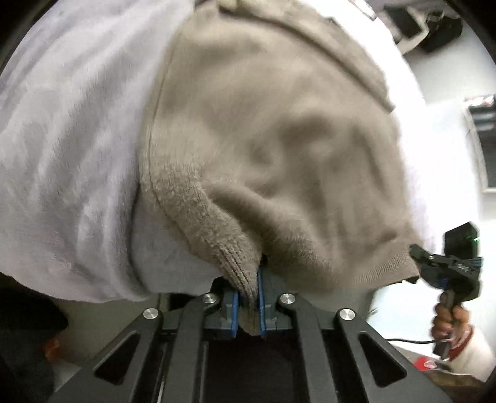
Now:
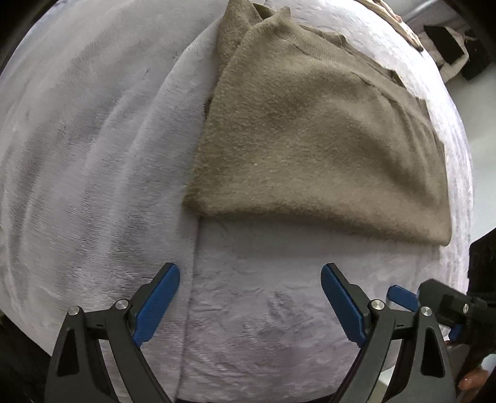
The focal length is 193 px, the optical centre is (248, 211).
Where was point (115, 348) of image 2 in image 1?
on the gripper
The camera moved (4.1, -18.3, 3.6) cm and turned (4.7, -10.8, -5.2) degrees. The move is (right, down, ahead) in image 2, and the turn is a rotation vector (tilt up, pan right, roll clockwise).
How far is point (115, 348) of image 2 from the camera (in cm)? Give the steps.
Match in image 1: it moves with the camera, so can't triangulate
Estimated depth: about 4.1 cm
